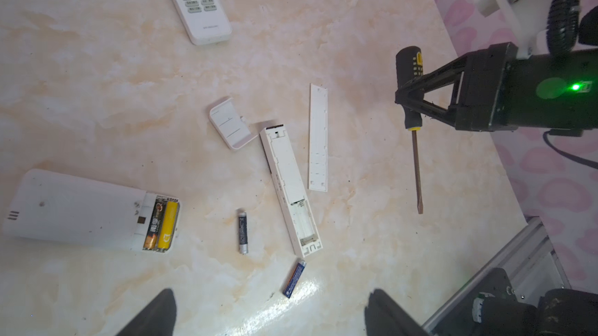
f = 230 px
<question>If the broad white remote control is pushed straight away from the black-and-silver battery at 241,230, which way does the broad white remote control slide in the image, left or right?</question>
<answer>left</answer>
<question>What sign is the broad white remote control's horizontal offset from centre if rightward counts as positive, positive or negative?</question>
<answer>negative</answer>
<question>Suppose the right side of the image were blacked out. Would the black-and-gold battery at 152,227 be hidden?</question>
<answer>no</answer>
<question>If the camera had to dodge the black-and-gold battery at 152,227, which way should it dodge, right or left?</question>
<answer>right</answer>
